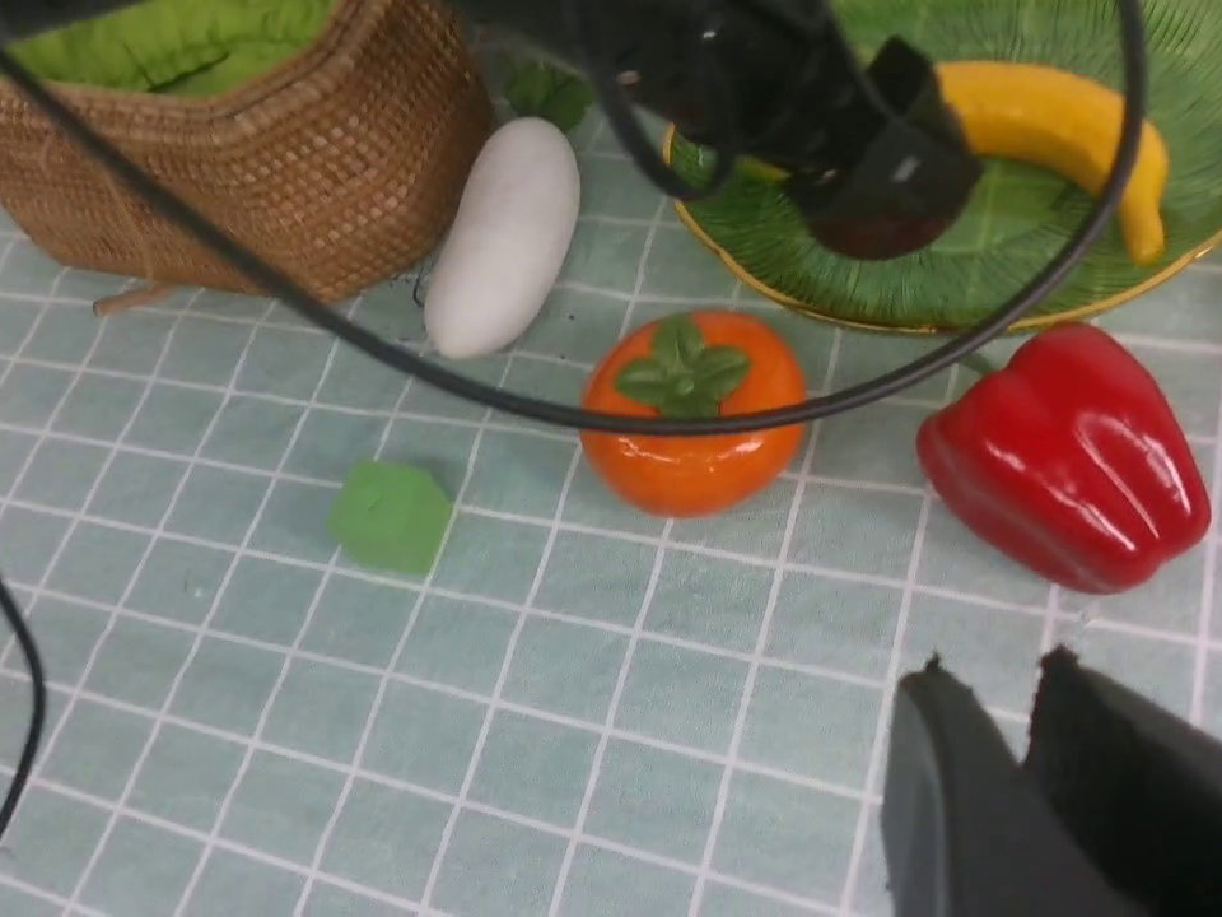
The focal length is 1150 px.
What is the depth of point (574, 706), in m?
0.445
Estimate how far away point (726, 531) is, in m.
0.463
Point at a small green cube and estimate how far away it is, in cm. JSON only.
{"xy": [390, 515], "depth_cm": 47.5}
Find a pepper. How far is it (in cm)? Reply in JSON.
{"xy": [1069, 452], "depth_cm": 37.6}
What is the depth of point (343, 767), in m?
0.460
